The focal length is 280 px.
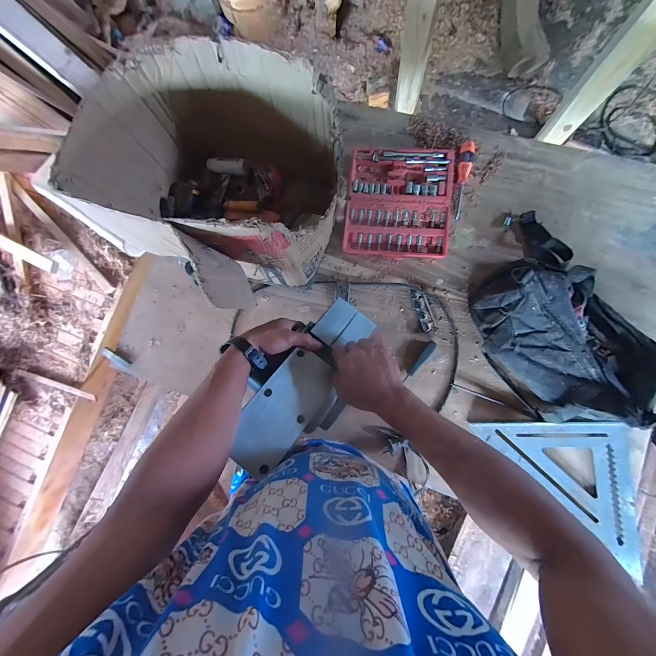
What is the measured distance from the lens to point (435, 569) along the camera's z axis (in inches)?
10.89

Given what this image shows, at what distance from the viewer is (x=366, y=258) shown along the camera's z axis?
675mm

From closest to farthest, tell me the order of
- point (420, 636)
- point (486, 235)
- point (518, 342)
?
point (420, 636) < point (518, 342) < point (486, 235)

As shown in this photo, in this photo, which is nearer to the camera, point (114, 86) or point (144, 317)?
point (114, 86)

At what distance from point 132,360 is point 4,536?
40.64 inches

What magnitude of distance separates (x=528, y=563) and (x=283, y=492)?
0.915 feet

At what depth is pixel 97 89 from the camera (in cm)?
48.4

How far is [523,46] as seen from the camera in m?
1.325

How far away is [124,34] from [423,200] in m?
2.230

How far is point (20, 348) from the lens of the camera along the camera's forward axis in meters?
1.102

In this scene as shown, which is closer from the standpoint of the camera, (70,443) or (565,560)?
(565,560)

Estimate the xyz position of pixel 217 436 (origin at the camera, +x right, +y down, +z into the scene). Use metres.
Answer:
(-0.149, 0.146, 0.378)

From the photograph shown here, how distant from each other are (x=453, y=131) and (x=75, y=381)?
1491 mm

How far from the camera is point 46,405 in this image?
3.520 ft

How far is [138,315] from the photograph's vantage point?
723 millimetres

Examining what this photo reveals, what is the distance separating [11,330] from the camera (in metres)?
1.102

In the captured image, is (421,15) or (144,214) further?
(421,15)

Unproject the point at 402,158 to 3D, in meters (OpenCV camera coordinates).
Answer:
(0.175, -0.402, 0.664)

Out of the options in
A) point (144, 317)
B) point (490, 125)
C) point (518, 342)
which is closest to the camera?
point (518, 342)

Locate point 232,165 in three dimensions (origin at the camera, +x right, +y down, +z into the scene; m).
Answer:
(-0.230, -0.394, 0.679)

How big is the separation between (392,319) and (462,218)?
289mm

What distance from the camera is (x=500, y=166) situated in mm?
663

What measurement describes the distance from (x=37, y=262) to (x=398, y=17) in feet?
6.765
